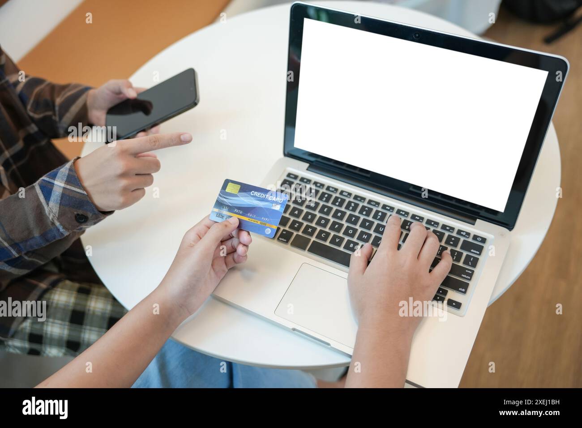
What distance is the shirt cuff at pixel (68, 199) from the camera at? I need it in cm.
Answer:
Roughly 84.7 cm.
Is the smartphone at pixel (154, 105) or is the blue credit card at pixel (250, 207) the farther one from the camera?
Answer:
The smartphone.
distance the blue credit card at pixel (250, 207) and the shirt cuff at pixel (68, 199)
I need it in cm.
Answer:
Roughly 23.6 cm.
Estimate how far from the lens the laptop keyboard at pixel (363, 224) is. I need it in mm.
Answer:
Roughly 857 mm.
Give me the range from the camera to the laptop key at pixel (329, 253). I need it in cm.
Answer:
Roughly 84.1 cm.
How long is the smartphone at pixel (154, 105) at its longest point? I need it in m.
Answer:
Roughly 0.152 m.
